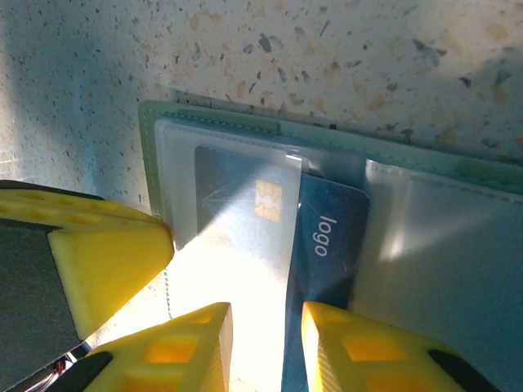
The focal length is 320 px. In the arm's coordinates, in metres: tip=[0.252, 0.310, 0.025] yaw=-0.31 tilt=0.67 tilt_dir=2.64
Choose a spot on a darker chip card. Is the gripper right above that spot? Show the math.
Darker chip card: at (241, 201)
Spot straight below the gripper: (286, 301)
Gap right in the image ≈ -0.017 m
Gap up in the image ≈ 0.029 m
Image right, in the arm's axes = (cos(yaw), sin(yaw)) = (cos(-0.31), sin(-0.31)) = (0.952, -0.305)
Image up, in the arm's axes = (-sin(yaw), cos(yaw)) = (0.305, 0.952)
Move = gap right × image right + gap up × image up = -0.017 × (0.952, -0.305) + 0.029 × (0.305, 0.952) = (-0.007, 0.033) m
Target = tip + move = (0.252, 0.310) + (-0.007, 0.033) = (0.245, 0.343) m
Length of the move = √((-0.007)² + 0.033²) = 0.034 m
Lined up (within 0.02 m)? 0.034 ≥ 0.02, so no
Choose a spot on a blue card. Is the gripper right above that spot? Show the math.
Blue card: at (330, 245)
Spot straight below the gripper: (286, 301)
Gap right in the image ≈ 0.014 m
Gap up in the image ≈ 0.025 m
Image right, in the arm's axes = (cos(yaw), sin(yaw)) = (cos(-0.31), sin(-0.31)) = (0.952, -0.305)
Image up, in the arm's axes = (-sin(yaw), cos(yaw)) = (0.305, 0.952)
Move = gap right × image right + gap up × image up = 0.014 × (0.952, -0.305) + 0.025 × (0.305, 0.952) = (0.021, 0.020) m
Target = tip + move = (0.252, 0.310) + (0.021, 0.020) = (0.273, 0.330) m
Length of the move = √(0.021² + 0.020²) = 0.029 m
Lined up (within 0.02 m)? 0.029 ≥ 0.02, so no
